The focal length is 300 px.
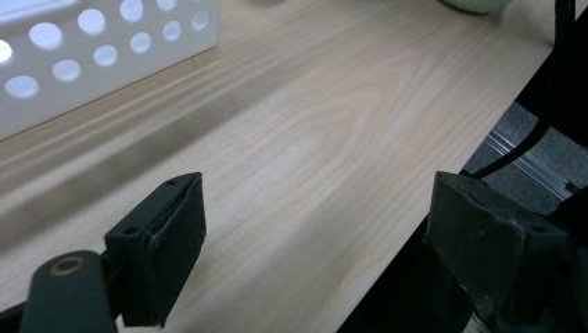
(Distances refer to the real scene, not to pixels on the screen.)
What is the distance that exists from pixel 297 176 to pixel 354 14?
13.8cm

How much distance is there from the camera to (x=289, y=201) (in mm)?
129

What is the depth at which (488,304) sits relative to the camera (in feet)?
0.228

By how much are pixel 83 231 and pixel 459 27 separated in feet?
0.886

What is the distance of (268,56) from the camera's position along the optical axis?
0.557 feet

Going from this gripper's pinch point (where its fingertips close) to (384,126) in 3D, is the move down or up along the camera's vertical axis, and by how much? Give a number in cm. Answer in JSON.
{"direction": "up", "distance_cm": 2.9}

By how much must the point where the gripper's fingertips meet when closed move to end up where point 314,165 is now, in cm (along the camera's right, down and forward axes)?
(0.0, -0.8, 2.7)

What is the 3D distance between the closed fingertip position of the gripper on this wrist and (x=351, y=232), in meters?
0.029

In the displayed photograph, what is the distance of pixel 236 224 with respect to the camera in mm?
120

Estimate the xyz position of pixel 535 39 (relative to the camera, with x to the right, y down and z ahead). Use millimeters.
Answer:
(197, -104, 243)

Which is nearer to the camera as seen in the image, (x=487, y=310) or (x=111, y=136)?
(x=487, y=310)

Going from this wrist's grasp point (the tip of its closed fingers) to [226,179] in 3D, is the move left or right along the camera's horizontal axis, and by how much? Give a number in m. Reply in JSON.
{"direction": "left", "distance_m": 0.038}

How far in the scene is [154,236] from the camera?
0.063 m

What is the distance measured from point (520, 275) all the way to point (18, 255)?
143mm

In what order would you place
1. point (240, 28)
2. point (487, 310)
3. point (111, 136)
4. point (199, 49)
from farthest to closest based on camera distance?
point (240, 28)
point (199, 49)
point (111, 136)
point (487, 310)

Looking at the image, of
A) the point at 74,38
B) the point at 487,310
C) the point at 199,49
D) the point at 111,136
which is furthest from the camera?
the point at 199,49

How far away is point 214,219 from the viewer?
119 mm

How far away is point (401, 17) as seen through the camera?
219mm

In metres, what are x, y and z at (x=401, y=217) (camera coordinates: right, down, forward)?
(0.049, 0.023, 0.137)

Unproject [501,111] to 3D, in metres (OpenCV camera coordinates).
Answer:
(0.131, -0.035, 0.189)

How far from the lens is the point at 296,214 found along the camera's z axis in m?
0.127

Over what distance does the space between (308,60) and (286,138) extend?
0.190 feet

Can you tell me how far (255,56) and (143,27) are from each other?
2.42 inches

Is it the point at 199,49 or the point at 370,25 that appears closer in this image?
the point at 199,49

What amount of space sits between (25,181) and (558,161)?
1.473 meters

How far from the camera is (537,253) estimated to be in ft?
0.198

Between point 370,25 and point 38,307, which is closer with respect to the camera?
point 38,307
